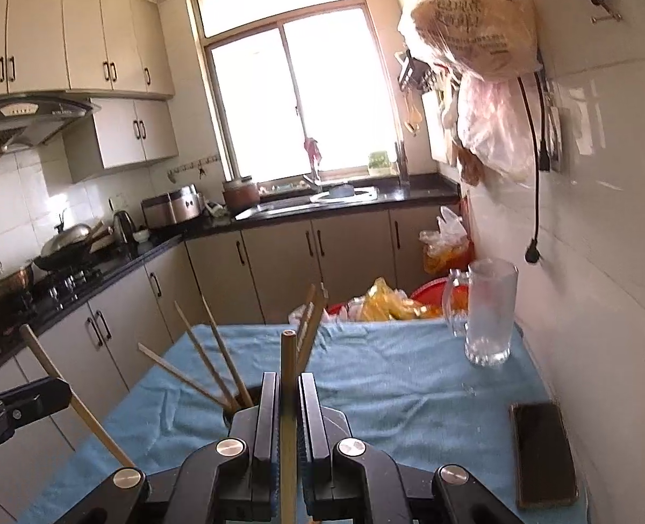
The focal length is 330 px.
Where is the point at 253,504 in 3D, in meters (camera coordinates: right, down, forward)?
(-0.014, 0.053, 0.057)

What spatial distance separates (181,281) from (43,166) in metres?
1.053

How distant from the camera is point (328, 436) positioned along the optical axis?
0.268 feet

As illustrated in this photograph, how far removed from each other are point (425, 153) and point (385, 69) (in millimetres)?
560

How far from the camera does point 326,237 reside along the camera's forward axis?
156.0cm

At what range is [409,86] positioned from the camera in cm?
158.6

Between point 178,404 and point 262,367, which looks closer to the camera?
point 178,404

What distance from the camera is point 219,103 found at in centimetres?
202.1

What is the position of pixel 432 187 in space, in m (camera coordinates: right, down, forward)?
(0.562, -0.380, 1.581)

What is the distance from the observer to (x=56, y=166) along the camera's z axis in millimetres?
1335

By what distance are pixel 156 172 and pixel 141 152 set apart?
463 millimetres

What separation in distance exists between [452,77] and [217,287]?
1538 millimetres

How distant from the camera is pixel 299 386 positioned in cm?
10.8

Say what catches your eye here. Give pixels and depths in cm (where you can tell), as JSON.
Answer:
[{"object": "glass mug", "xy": [487, 318]}, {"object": "stove counter", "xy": [36, 296], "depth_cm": 104.7}, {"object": "black phone", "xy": [544, 455], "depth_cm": 27.1}, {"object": "dark utensil cup", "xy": [245, 401]}]

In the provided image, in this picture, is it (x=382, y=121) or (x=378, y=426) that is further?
(x=382, y=121)

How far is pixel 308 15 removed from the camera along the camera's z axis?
5.633 feet

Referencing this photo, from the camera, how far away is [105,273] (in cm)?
122.1

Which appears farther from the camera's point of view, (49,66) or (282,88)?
(282,88)
